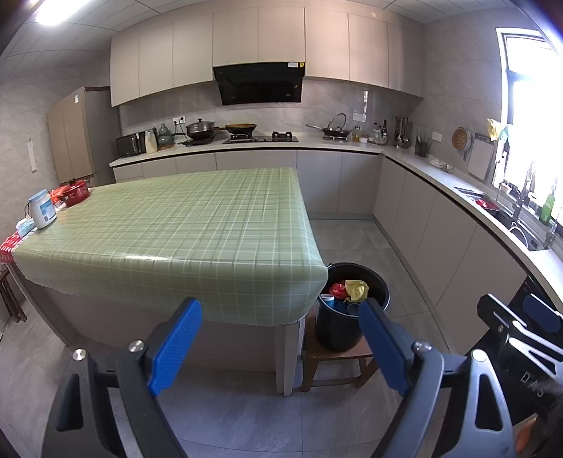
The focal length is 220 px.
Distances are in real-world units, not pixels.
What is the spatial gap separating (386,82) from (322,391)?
2.521m

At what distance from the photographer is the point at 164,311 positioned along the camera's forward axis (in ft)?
1.383

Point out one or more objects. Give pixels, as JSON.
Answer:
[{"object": "red pot", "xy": [73, 191]}, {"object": "white jar", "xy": [42, 209]}]

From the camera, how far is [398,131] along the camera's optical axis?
2.112 meters

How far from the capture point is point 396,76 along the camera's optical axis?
162.1 cm

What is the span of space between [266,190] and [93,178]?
215.4 cm

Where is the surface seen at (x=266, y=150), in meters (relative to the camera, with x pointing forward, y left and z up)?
(1.882, 0.131, 0.700)

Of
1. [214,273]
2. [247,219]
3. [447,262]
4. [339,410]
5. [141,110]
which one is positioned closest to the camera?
[214,273]

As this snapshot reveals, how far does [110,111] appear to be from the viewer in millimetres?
1787

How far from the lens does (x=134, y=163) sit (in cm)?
185.1

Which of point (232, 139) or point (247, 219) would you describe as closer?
point (247, 219)

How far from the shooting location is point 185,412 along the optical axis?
70.2 centimetres

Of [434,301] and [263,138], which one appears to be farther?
[263,138]

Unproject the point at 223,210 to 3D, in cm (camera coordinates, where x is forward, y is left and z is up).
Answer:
(61.6, 16.5, 5.3)

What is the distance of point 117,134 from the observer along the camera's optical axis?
1.997 m

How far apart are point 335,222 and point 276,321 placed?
6.207ft

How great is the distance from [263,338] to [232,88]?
2.213 m

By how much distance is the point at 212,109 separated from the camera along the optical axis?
2097mm
